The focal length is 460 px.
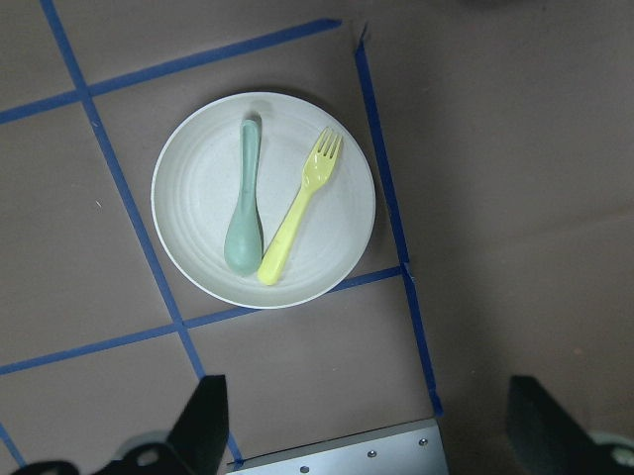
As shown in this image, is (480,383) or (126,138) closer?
(126,138)

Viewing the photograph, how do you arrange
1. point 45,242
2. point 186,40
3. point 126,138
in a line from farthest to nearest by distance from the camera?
point 45,242
point 126,138
point 186,40

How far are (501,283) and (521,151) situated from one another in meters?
0.134

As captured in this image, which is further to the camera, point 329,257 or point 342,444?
point 342,444

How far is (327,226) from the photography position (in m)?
0.448

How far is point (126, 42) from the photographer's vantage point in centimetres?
38.2

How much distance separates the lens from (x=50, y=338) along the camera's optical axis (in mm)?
478

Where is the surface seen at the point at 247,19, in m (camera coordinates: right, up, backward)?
(-0.064, 0.178, -0.379)

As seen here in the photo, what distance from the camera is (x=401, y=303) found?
0.477 meters

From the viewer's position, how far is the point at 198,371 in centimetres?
49.9

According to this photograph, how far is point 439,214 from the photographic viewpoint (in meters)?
0.445

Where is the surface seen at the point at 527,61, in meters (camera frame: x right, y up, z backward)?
(0.175, 0.151, -0.399)

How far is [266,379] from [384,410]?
138mm

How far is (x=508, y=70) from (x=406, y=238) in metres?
0.175

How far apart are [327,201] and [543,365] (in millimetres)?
303

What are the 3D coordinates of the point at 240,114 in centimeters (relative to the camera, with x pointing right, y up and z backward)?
(-7.4, 10.7, -40.4)

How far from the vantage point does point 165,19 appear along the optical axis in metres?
0.377

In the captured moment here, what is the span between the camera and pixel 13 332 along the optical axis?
0.474 meters

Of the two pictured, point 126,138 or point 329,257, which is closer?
point 126,138

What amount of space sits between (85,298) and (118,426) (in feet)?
0.531

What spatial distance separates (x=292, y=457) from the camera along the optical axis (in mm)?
523

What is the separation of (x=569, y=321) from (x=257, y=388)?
1.122 feet

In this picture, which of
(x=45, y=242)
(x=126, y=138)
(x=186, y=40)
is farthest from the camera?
(x=45, y=242)
